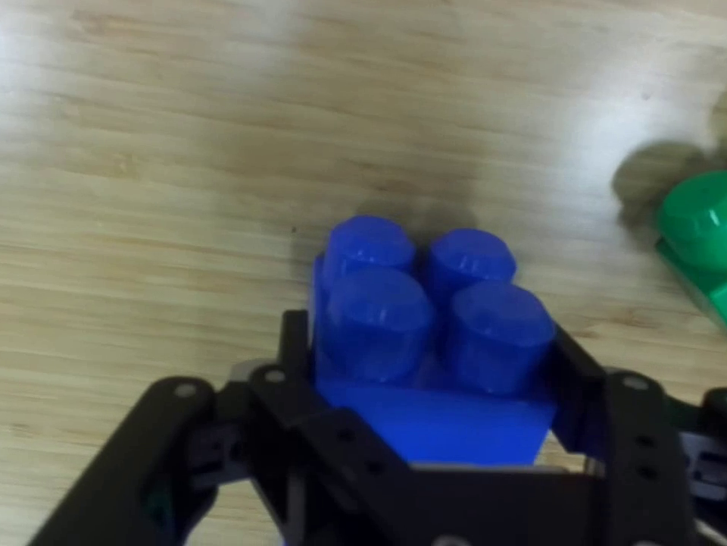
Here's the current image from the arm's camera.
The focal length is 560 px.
The z-distance from the camera to the spot at x=66, y=95 is 159 millimeters.
Of the spot at x=303, y=356 and the spot at x=329, y=438, the one in front from the camera's view is the spot at x=329, y=438.
The distance of the spot at x=303, y=356 from the spot at x=334, y=153 is about 70 millimeters.
Judging by eye, the spot at x=15, y=499 is 251 millimeters from the camera.
Straight-line distance, the spot at x=66, y=95 to the spot at x=151, y=41: 31 millimeters.
From where the picture was taken, the spot at x=151, y=41 is about 153 millimeters away.
The spot at x=15, y=499 lies at a distance from the spot at x=388, y=300 of about 228 millimeters.
From where the picture was taken, the spot at x=388, y=300 is about 137 millimeters away.
